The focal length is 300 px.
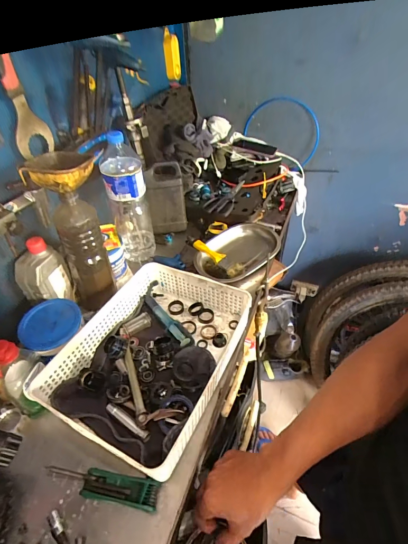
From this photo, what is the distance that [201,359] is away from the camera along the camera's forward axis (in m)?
0.545

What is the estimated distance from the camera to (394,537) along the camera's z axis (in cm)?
30.9

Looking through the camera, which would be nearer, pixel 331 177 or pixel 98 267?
pixel 98 267

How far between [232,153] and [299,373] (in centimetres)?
98.0

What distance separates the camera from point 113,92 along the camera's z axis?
64.1cm

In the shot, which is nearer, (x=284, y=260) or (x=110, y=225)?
(x=110, y=225)

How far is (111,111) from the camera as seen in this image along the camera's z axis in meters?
0.670

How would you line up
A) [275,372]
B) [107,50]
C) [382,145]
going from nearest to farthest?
[107,50]
[382,145]
[275,372]

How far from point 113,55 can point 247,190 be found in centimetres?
47.6

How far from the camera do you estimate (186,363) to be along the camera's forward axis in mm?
540

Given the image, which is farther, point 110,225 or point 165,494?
point 110,225

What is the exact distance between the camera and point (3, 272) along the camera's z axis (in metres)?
0.552

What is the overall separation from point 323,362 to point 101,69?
117.5cm

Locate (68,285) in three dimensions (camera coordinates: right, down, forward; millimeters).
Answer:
(-281, 29, 627)

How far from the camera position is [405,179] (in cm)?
102.4

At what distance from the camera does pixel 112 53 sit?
1.701 ft

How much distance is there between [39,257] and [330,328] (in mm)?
993

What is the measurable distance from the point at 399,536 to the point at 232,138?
103.2 centimetres

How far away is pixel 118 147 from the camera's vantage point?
61.4 centimetres

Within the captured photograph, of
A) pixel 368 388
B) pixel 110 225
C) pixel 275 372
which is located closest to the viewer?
pixel 368 388

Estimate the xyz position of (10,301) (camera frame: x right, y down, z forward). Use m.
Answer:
(-0.360, 0.055, 0.564)

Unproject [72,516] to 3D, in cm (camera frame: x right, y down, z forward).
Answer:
(-17.7, 33.0, 40.8)

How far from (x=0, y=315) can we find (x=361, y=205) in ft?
3.754
